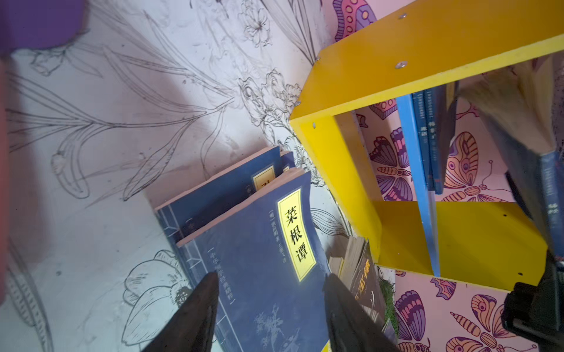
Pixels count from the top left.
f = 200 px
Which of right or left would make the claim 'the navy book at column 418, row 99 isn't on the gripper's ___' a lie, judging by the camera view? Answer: right
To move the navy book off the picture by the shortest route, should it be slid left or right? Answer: right
